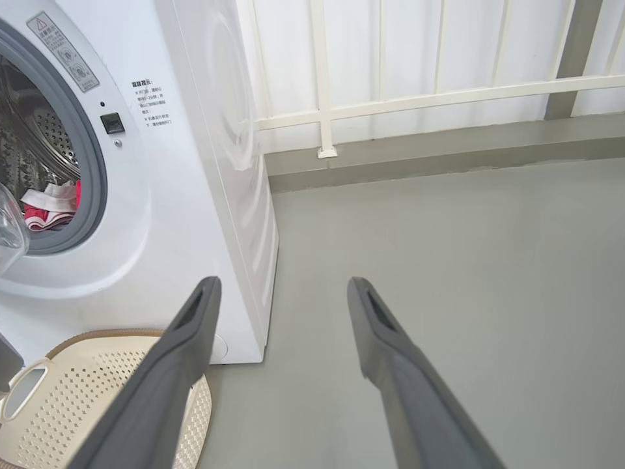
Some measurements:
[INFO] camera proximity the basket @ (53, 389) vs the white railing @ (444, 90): the basket
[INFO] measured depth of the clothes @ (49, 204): 47.7 cm
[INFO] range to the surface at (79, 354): 51.2 cm
